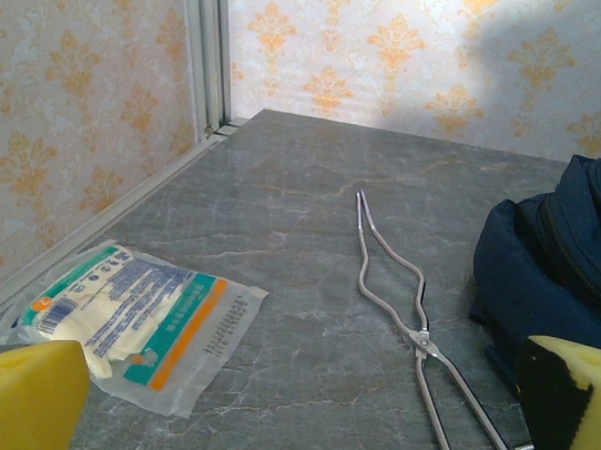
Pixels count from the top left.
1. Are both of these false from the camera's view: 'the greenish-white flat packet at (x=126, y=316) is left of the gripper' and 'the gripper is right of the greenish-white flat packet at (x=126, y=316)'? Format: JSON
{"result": "no"}
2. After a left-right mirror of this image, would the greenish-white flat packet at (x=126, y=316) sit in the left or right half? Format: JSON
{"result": "right"}
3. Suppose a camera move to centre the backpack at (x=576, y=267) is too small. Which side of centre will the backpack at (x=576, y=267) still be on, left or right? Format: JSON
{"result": "right"}
